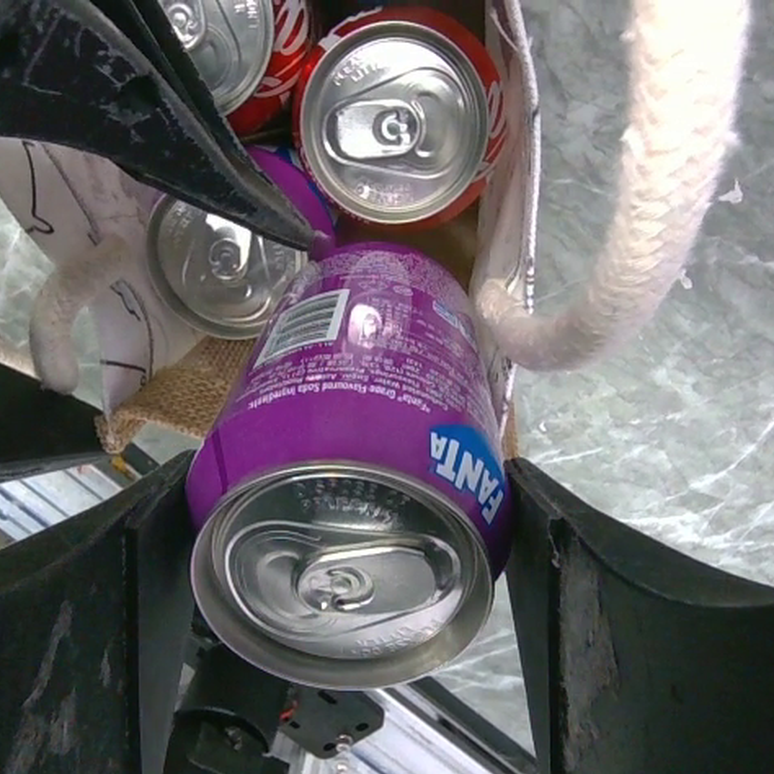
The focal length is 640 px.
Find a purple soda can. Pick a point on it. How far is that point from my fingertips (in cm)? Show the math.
Where the fingertips would meet: pixel (369, 460), depth ≈ 14.9 cm
Purple soda can: pixel (346, 490), depth ≈ 10.5 cm
Forward = object depth − fingertip depth = 10.5 − 14.9 = -4.4 cm
Right of the fingertips ≈ -0.3 cm
Down from the fingertips ≈ 0.0 cm
Total distance = √(forward² + right² + down²) = √((-4.4)² + (-0.3)² + 0.0²) = 4.4 cm
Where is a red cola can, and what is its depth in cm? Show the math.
Position in the image: (400, 126)
Edges: (294, 118), (505, 118)
Size in the image = 505 − 294 = 211 px
Real size ≈ 6.1 cm
Distance = focal length × real size / size in the image = 640 × 6.1 / 211 = 18.5 cm
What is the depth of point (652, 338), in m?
0.318
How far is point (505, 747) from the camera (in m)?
0.458
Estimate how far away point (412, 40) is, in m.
0.173
